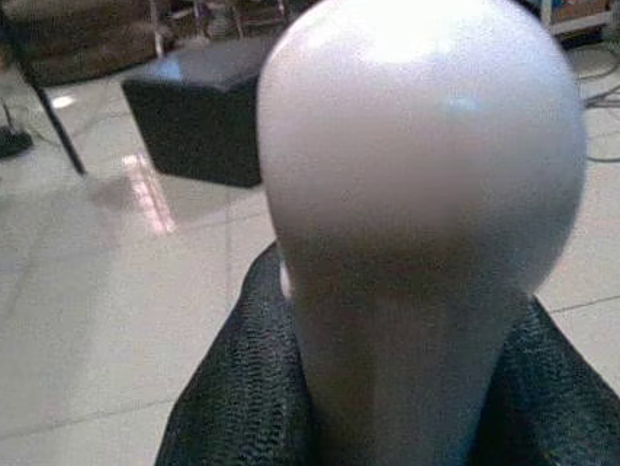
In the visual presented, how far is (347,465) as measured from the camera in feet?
0.211

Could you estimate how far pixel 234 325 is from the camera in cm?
6.7

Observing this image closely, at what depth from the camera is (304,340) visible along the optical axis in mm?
57

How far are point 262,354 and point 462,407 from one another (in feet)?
0.068

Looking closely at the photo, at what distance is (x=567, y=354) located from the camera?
0.063 meters

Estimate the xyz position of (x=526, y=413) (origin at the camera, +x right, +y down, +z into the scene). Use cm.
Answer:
(2.2, 1.8, 5.9)

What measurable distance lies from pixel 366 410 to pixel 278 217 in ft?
0.067

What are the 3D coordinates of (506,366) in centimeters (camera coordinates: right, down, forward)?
(2.1, 1.4, 6.3)

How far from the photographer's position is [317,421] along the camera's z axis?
0.063 meters

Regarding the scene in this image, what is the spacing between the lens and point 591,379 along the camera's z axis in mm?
62

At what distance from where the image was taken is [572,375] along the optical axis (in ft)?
0.200

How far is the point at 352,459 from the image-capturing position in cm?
6.3

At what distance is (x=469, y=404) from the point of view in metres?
0.058

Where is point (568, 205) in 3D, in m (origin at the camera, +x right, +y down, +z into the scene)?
(0.025, -0.003, 0.056)
